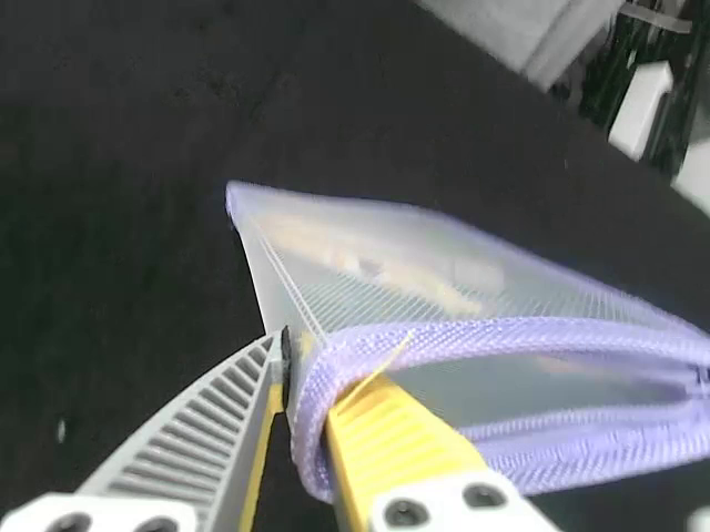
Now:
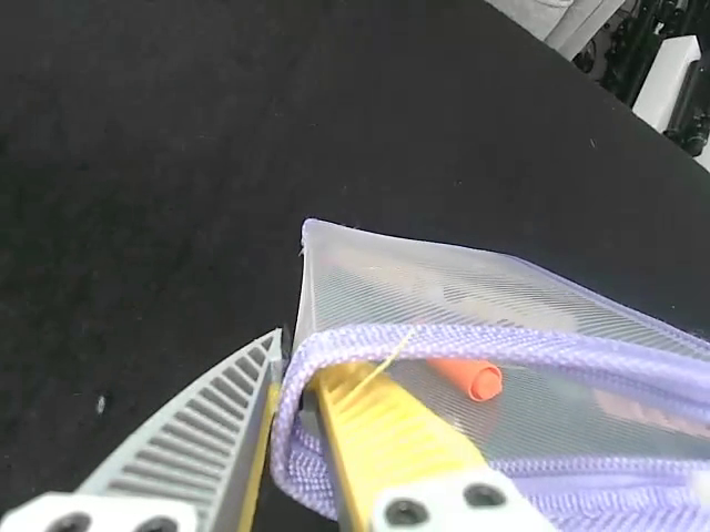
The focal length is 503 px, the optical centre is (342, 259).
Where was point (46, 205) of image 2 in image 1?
[5, 220]
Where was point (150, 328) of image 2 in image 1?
[115, 349]
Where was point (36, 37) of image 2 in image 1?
out of view
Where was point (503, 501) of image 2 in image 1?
on the gripper
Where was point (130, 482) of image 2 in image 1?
on the gripper
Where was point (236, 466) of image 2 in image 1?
on the gripper
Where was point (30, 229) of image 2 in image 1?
out of view
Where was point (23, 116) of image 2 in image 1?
out of view
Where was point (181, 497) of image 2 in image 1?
on the gripper
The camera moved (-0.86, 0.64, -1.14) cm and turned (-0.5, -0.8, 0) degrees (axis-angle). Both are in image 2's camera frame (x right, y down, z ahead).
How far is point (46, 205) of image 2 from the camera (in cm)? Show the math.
Match in image 1: (5, 220)
Lens distortion: small
With the camera's turn undone = (5, 220) rotated by (0.5, 0.8, 0) degrees = (15, 216)
Shift in x = 15 - 46 = -31 px
Pixels from centre = 15 - 342 = -327 px
Depth = (focal length * move right - pixels from centre * move ahead) / shift = (503 * (-0.86) - (-327) * (-1.14)) / (-31) = (-432.58 - 372.78) / (-31) = -805.36 / (-31) = 26.0 cm
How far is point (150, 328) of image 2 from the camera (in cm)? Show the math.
Match in image 1: (115, 349)
Lens distortion: small
With the camera's turn undone = (115, 349) rotated by (0.5, 0.8, 0) degrees = (124, 344)
Shift in x = 124 - 150 = -26 px
Pixels from centre = 124 - 342 = -218 px
Depth = (focal length * move right - pixels from centre * move ahead) / shift = (503 * (-0.86) - (-218) * (-1.14)) / (-26) = (-432.58 - 248.52) / (-26) = -681.1 / (-26) = 26.2 cm
